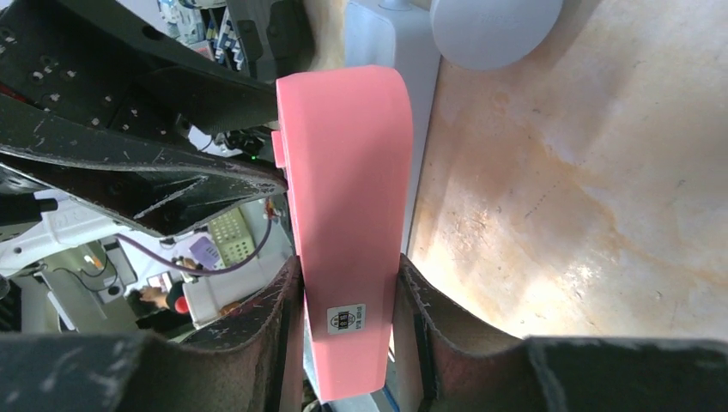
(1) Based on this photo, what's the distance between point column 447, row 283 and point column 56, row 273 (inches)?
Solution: 33.8 inches
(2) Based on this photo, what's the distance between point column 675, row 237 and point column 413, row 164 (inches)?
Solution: 4.7 inches
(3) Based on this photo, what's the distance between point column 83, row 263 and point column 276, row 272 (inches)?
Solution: 20.6 inches
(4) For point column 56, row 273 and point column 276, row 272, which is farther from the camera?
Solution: Point column 56, row 273
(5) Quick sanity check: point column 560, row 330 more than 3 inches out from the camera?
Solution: Yes
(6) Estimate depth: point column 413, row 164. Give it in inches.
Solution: 8.0 inches
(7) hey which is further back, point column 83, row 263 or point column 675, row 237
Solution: Point column 83, row 263
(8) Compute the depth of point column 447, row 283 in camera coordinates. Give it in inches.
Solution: 8.7 inches
